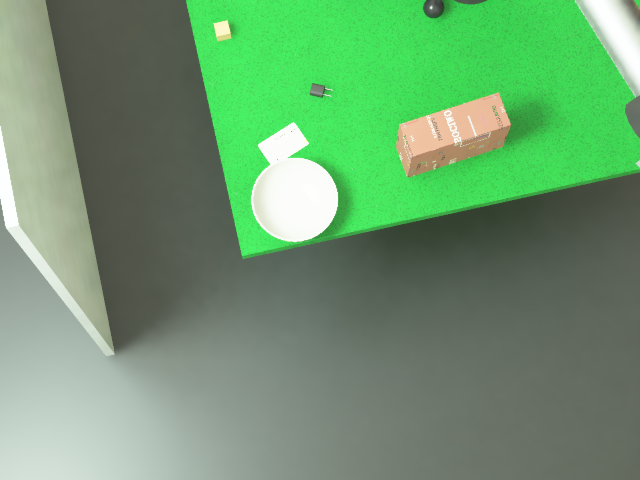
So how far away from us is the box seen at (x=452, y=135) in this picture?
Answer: 293 centimetres
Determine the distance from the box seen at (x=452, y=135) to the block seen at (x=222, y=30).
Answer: 52 centimetres
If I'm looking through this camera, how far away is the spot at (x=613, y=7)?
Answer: 259 centimetres
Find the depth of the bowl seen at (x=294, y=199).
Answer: 304 centimetres
